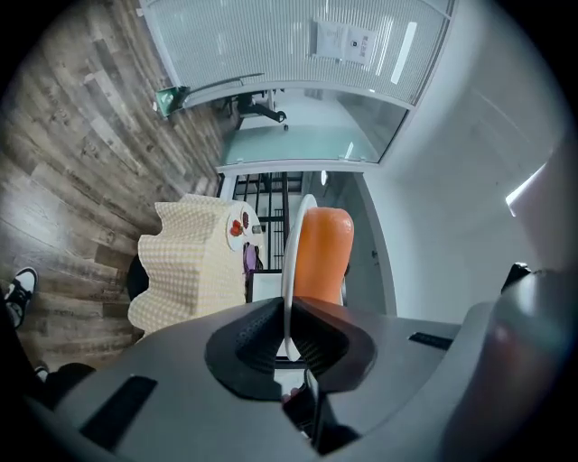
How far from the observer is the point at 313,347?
0.071 m

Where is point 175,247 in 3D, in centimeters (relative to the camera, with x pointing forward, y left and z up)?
(30.1, 29.5, -4.6)

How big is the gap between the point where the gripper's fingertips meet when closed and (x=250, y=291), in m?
0.535

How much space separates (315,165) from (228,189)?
1193 mm

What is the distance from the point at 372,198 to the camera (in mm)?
1509

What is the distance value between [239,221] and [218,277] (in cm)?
24.7

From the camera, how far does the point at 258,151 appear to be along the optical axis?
5.220 ft

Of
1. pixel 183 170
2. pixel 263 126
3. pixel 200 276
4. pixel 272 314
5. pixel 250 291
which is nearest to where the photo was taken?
pixel 272 314

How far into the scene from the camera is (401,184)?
5.322 ft

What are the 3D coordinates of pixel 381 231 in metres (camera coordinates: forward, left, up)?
(1.340, -1.046, -0.010)

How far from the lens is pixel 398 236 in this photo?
1.302 m

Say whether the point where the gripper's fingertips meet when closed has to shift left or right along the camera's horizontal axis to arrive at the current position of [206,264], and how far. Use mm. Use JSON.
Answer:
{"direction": "left", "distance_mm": 219}

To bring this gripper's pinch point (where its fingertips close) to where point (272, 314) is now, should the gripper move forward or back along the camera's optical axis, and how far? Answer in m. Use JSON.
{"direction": "back", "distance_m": 0.024}

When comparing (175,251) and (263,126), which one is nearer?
(175,251)

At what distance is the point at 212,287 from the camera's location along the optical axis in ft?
1.107

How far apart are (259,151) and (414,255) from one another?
2265 millimetres

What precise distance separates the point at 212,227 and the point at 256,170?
145.1 cm

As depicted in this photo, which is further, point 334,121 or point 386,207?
point 334,121

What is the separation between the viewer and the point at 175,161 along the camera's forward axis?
0.860m

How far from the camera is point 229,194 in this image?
5.841 ft

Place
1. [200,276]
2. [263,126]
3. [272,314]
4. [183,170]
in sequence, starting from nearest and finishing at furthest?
[272,314] < [200,276] < [183,170] < [263,126]

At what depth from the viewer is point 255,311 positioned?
0.079 m

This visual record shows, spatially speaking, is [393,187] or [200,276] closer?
[200,276]

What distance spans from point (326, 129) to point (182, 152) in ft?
6.280

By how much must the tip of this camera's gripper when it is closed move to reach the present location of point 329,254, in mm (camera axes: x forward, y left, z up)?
(-8, -24, 35)

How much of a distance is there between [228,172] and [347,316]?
1.938 meters

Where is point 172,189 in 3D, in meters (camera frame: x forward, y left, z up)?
(0.861, 0.904, 0.320)
